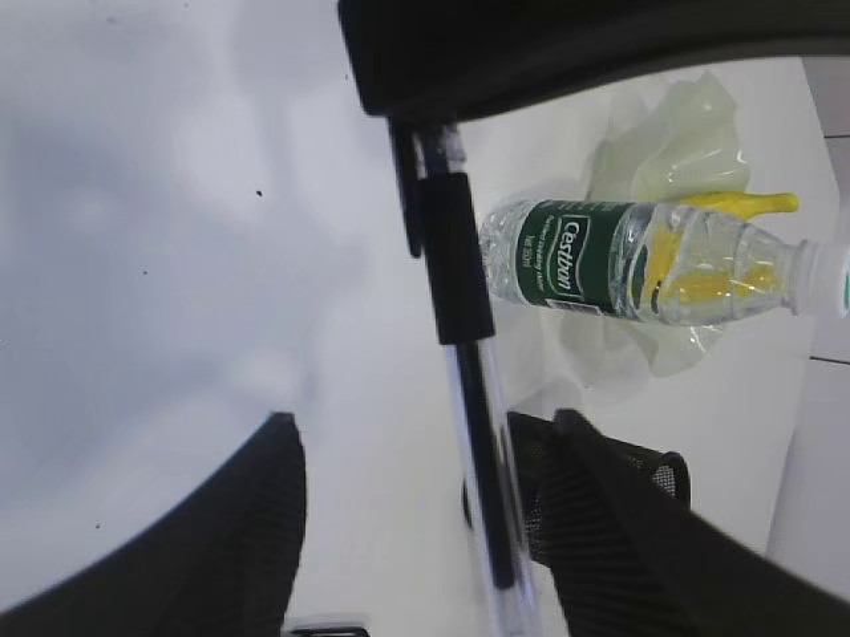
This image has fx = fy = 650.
Answer true or false: the white cap @ (821, 291) is to the left of the bottle @ (671, 264).
False
After a pan to centre the bottle @ (671, 264) that stops halfway, on which side of centre does the bottle @ (671, 264) remain, left or right?
Right
